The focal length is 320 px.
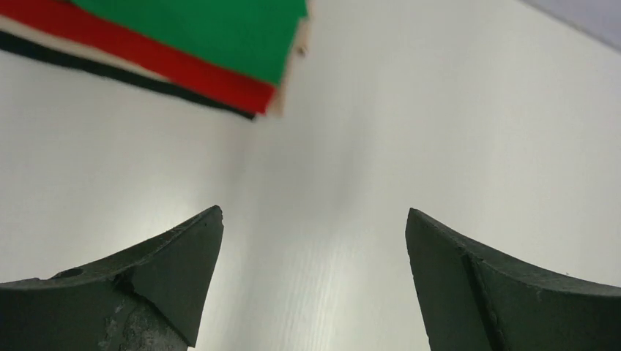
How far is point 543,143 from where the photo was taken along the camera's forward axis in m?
0.430

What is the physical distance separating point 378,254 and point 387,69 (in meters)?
0.212

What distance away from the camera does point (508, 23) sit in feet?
1.394

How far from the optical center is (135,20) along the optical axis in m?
0.230

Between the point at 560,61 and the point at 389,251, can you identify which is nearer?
the point at 389,251

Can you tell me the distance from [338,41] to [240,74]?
0.145 meters

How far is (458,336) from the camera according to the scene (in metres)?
0.094

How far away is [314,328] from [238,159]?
7.45 inches

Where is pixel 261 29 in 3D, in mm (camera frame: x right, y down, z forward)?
(-45, -123, 259)

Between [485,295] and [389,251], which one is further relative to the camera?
[389,251]

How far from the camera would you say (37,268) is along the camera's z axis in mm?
259

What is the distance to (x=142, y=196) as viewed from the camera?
28.5cm

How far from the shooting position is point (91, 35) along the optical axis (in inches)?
8.90

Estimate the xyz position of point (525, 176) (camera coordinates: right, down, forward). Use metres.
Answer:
(0.278, -0.003, 0.417)

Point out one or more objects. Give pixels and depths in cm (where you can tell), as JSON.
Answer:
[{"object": "green t-shirt", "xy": [212, 29], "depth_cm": 24.7}, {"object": "red t-shirt", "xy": [146, 55], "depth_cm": 23.7}, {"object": "beige t-shirt", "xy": [291, 62]}]

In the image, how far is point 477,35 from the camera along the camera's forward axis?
1.339 feet

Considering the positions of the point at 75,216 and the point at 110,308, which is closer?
the point at 110,308

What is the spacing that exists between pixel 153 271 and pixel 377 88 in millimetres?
325
